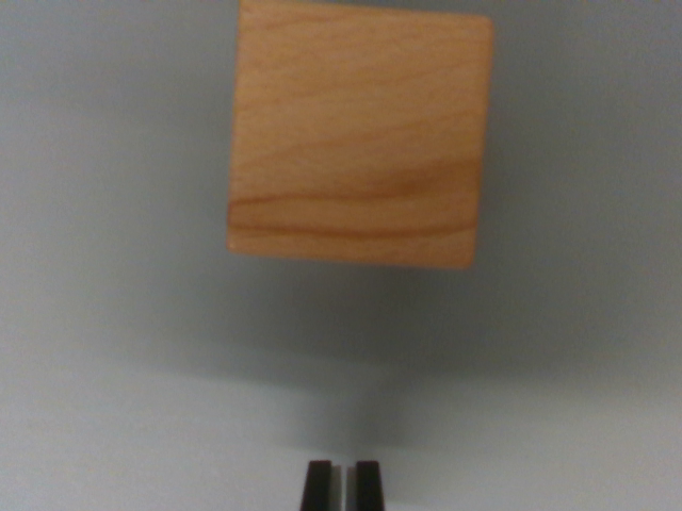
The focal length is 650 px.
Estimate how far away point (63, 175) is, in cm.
15.4
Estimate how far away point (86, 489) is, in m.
0.159
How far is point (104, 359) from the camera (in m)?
0.157
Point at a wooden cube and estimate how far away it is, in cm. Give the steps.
Pixel: (360, 101)
Opposite edges: (233, 124), (483, 143)
Apparent size = sqrt((483 - 233)**2 + (143 - 124)**2) = 251 px
Actual size ~ 4.4 cm
Depth = focal length * actual size / apparent size = 650 * 4.4 / 251 = 11.4 cm
